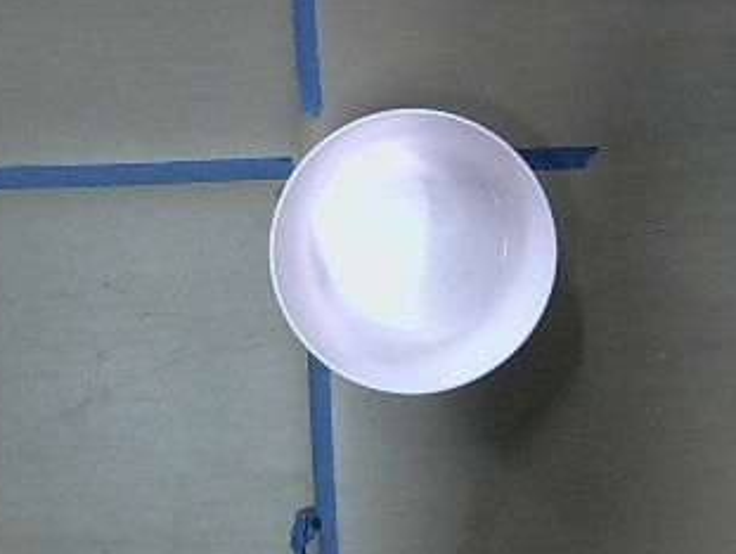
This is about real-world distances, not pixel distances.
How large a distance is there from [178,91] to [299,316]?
11.7 centimetres

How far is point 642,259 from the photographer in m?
0.494

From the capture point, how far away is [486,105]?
1.596 feet

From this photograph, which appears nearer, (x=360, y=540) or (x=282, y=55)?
(x=282, y=55)

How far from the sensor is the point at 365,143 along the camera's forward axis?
46.8cm

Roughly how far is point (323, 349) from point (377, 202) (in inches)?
2.83

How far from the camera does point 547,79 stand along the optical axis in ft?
1.585

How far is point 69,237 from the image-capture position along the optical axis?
507mm

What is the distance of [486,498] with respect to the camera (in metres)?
0.516

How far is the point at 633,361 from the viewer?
501 mm

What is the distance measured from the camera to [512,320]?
464 mm

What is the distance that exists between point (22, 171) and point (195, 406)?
0.435ft

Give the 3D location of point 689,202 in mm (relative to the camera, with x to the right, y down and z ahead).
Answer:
(146, -34, 488)

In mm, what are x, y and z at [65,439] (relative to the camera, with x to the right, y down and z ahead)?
(-140, 75, 522)

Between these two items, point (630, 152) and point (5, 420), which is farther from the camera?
point (5, 420)

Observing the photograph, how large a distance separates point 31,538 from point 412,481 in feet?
0.594

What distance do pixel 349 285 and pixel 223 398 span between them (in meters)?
0.080

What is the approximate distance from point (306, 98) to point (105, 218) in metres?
0.107

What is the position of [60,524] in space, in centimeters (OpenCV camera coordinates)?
(-14.4, 11.5, 52.9)

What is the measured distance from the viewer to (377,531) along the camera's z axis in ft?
1.711
